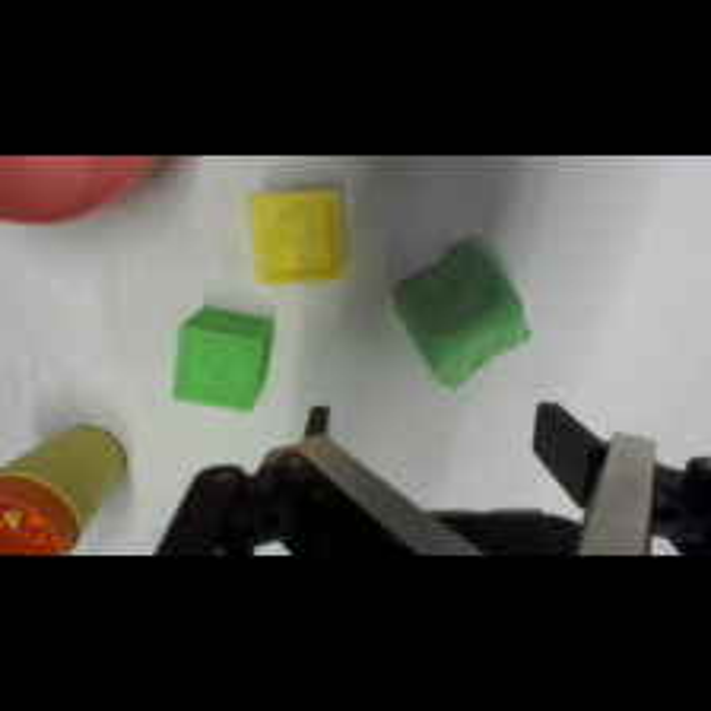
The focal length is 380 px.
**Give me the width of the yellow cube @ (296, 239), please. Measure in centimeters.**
5.3 cm.

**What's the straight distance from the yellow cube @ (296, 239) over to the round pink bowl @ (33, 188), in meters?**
0.175 m.

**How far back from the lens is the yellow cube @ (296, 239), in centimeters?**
24.1 cm.

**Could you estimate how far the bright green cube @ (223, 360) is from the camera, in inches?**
10.4 in.

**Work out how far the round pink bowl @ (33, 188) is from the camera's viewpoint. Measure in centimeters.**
24.8 cm.

